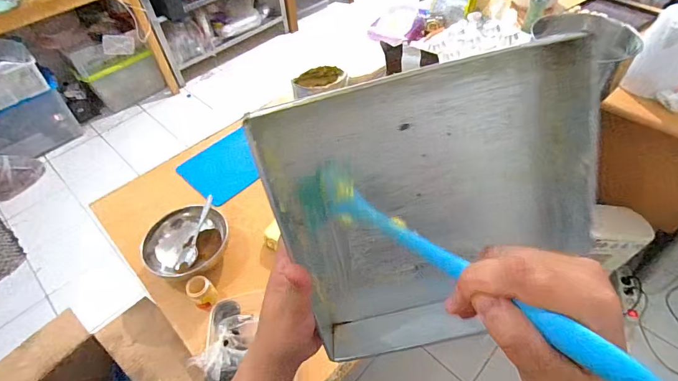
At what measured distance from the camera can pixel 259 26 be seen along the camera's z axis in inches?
104.98

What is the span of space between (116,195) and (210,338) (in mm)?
455

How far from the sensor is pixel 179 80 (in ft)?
7.88

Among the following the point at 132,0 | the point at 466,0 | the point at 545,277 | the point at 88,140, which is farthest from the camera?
the point at 88,140

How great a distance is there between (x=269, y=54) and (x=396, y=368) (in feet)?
7.41

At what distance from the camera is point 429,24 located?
1.26 metres

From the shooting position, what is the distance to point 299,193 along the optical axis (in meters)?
0.30

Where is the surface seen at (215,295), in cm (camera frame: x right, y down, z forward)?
(-24.1, 20.4, 72.4)

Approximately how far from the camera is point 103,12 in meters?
2.12

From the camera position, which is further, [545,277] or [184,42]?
[184,42]

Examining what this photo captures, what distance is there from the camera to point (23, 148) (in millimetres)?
1983

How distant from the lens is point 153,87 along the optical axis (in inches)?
91.39

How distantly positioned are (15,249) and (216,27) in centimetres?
169.6

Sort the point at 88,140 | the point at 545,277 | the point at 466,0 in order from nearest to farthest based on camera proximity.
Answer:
the point at 545,277, the point at 466,0, the point at 88,140

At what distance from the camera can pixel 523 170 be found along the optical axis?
30.3 centimetres

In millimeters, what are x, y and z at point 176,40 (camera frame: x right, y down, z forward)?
(-1004, -927, 2293)

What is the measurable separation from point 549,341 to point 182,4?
2.57 meters

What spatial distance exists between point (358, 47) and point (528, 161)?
8.124ft

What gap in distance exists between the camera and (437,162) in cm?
29.6

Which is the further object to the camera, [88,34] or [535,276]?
[88,34]

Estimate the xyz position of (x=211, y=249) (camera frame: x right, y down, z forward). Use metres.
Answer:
(-0.272, 0.128, 0.797)

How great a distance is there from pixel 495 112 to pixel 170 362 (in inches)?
27.61

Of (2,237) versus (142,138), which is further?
(142,138)
